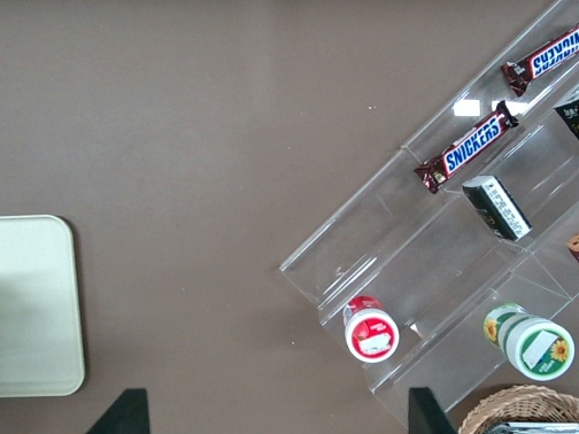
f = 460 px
Q: Kindly provide the distance between the tray at column 22, row 308 and the point at column 284, row 114.
A: about 45.2 cm
Q: Using depth, how far is the point at column 143, row 400 from the point at column 249, row 63?
A: about 53.8 cm
Q: Give me the depth of the tray at column 22, row 308.
A: about 65.2 cm
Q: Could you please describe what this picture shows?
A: A brownish-grey surface holds a pale tray on the left and a clear, tiered plastic stand on the right with wrapped bars, small dark boxes and white-lidded containers, with part of a woven basket below it and two dark gripper fingers at the bottom edge.
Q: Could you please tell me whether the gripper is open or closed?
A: It is open.
Q: I need to know: is the point at column 249, row 63 nearer the camera than the point at column 529, row 347 is? True or false?
A: false
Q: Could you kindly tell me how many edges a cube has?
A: Twelve edges.
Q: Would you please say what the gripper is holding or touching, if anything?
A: The gripper does not appear to be holding anything.
